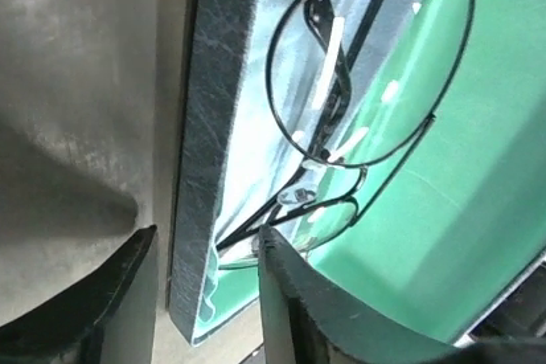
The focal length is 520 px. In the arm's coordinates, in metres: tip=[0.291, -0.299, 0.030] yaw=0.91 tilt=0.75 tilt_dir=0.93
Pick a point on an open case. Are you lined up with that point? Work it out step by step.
Open case: pixel (217, 54)
Where the gripper would land if lowered vertically: (199, 234)
Gap right in the image: about 0.006 m
Gap up in the image: about 0.061 m
Image right, in the arm's axes = (cos(yaw), sin(yaw)) = (cos(0.91), sin(0.91)) = (0.614, 0.790)
Image up, in the arm's axes = (-sin(yaw), cos(yaw)) = (-0.790, 0.614)
Move = gap right * image right + gap up * image up = 0.006 * (0.614, 0.790) + 0.061 * (-0.790, 0.614) = (-0.045, 0.042) m
New position = tip + move = (0.291, -0.299) + (-0.045, 0.042) = (0.246, -0.257) m
Distance to move = sqrt((-0.045)^2 + 0.042^2) = 0.062 m
Lined up (within 0.02 m)? 0.062 >= 0.02, so no
